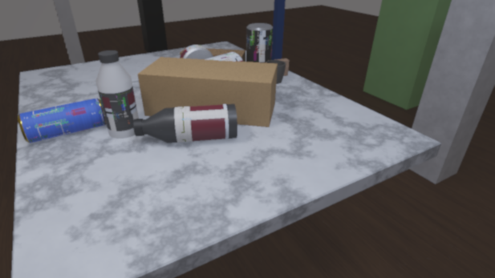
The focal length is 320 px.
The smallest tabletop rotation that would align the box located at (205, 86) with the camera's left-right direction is 10°.
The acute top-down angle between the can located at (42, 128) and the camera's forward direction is 58°.
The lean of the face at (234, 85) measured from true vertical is 0°.
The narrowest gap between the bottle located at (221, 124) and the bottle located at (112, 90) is 1.6 centimetres.
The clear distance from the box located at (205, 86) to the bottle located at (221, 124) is 1.3 centimetres.
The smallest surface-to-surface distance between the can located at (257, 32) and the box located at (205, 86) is 16.0 centimetres.
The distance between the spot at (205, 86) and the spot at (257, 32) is 27.6 centimetres.
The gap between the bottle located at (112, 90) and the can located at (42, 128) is 0.6 centimetres.
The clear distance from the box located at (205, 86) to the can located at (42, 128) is 7.3 centimetres.
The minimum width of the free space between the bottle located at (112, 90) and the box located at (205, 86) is 3.5 centimetres.
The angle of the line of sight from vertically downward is 59°.
